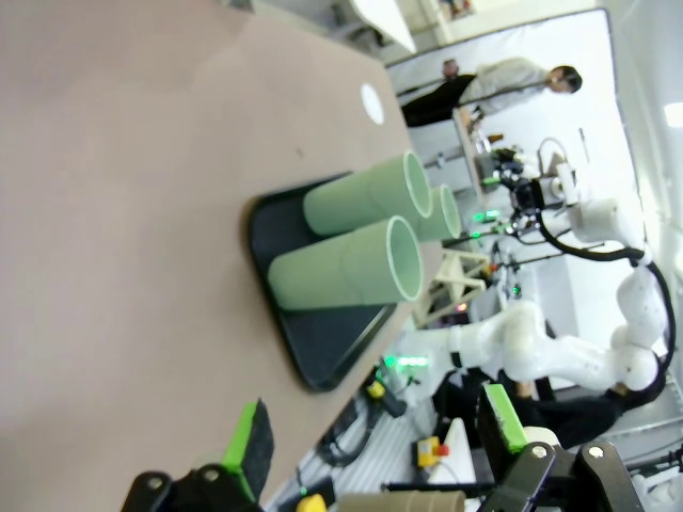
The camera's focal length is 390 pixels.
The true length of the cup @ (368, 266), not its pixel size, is 16.9cm.
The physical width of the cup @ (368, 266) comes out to 7.4cm.
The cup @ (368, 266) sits 36.7cm from the camera.
